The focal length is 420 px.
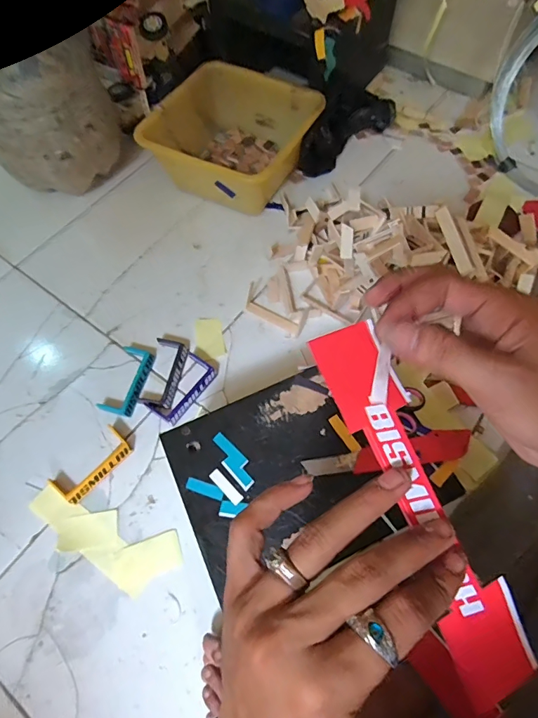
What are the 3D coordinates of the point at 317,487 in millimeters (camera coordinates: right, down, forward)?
(52, 138, 454)

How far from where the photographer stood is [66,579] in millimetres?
543

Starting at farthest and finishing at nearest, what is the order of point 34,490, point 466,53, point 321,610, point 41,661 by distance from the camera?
point 466,53 > point 34,490 > point 41,661 > point 321,610

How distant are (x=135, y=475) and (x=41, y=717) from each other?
0.279 m

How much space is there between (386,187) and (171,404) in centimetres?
58.3

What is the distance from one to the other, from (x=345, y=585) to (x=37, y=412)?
59.9 centimetres

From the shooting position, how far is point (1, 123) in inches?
26.58

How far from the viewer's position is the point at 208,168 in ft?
2.344

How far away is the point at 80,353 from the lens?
68.0 cm

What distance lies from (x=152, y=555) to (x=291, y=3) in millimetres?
908

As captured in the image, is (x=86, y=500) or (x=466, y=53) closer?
(x=86, y=500)

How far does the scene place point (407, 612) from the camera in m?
0.175

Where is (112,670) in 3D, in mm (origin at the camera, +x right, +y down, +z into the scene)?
(-183, 366, 496)

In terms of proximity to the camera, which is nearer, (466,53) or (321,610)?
(321,610)

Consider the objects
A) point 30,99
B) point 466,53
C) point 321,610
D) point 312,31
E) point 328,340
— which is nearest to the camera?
point 321,610

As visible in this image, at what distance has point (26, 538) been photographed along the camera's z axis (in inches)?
22.41

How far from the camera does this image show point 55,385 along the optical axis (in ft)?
2.159

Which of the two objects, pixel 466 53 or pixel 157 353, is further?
pixel 466 53

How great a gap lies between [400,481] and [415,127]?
0.903 meters

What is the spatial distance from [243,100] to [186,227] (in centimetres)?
28.7

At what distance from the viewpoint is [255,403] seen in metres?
0.499

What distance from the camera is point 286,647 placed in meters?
0.169

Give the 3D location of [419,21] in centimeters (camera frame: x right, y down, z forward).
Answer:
(30.4, -68.1, 85.2)
